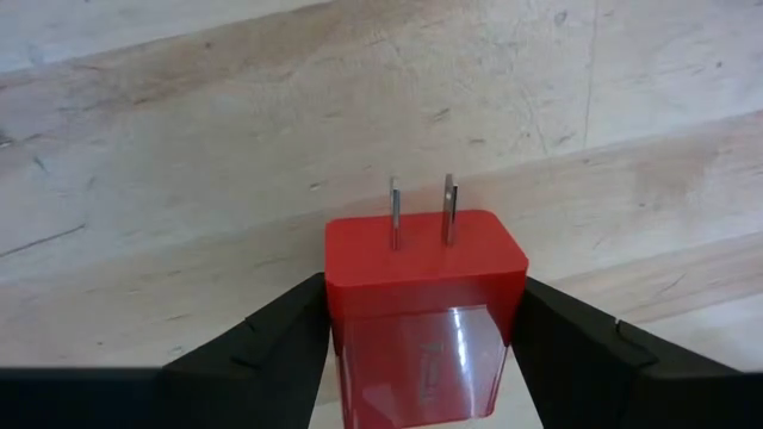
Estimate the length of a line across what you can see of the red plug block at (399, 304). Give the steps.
Physical span ≈ 4.2 cm
Edge pixels: (331, 313), (523, 289)
Span in pixels = √((523 − 331)² + (313 − 289)²) = 193 px
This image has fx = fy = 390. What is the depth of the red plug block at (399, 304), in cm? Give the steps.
Depth = focal length × physical span / span in pixels = 390 × 4.2 / 193 = 8.5 cm
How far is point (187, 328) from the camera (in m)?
0.113
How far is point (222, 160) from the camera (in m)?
0.088
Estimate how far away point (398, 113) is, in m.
0.088
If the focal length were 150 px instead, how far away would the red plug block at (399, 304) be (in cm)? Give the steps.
Depth = focal length × physical span / span in pixels = 150 × 4.2 / 193 = 3.3 cm
